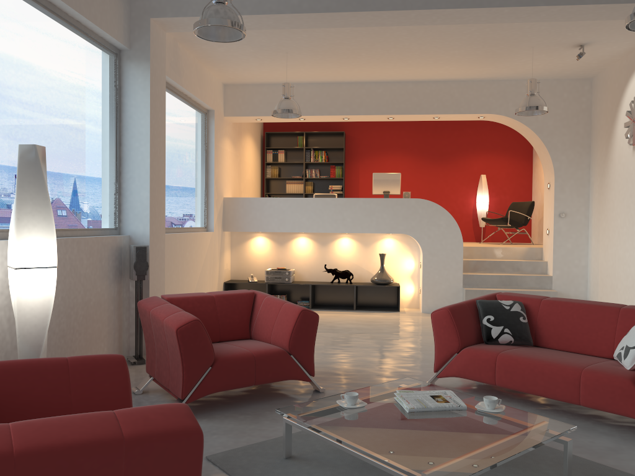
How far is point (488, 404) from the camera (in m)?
3.05
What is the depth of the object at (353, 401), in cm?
313.3
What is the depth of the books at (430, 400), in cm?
319.0
